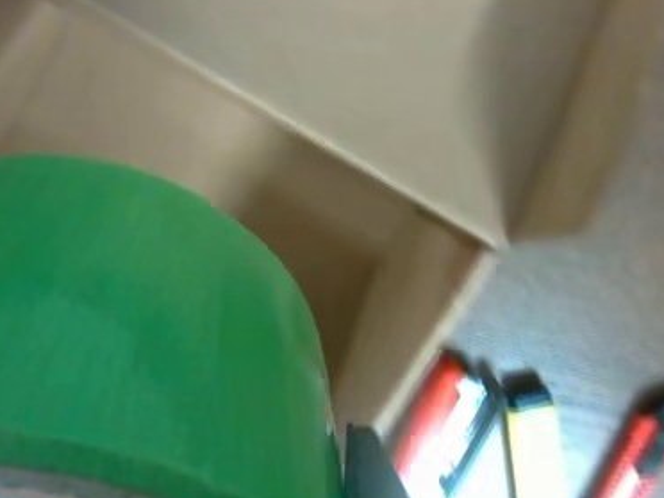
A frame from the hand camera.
How much distance separates the camera from point (543,197)? Roughly is fine.
=> 19cm
What is the distance between point (120,16) and point (83,177), measured point to point? Roughly is fine.
=> 11cm
Figure out whether point (224,47) or point (83,177) is nearer the camera.
=> Point (83,177)
How far off is point (488,207) from whoever took this picture? Roughly is fine.
=> 19cm
